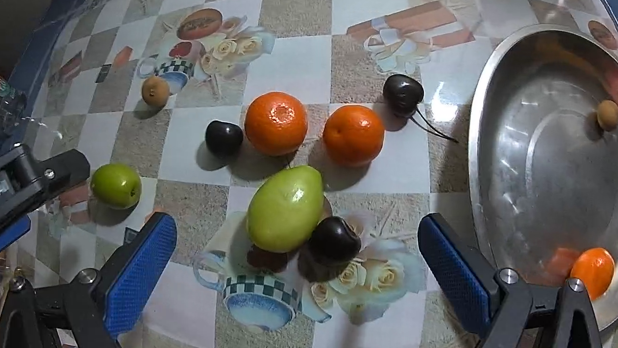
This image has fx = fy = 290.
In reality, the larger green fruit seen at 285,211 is 0.037 m wide.
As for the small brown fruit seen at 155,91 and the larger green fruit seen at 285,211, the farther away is the small brown fruit.
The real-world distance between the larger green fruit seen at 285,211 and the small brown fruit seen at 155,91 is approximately 0.151 m.
